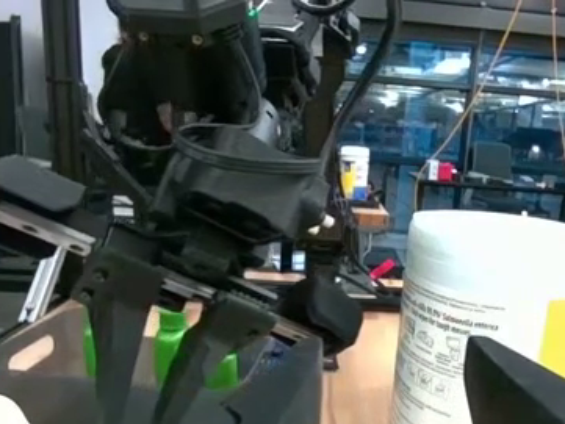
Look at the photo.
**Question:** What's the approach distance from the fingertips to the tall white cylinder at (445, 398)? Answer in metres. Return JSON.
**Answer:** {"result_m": 0.134}

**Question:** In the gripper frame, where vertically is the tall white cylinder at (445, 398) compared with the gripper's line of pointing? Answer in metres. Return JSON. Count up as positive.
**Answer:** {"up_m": -0.097}

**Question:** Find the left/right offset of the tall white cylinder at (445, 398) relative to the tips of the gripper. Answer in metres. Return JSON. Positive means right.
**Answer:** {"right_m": 0.036}

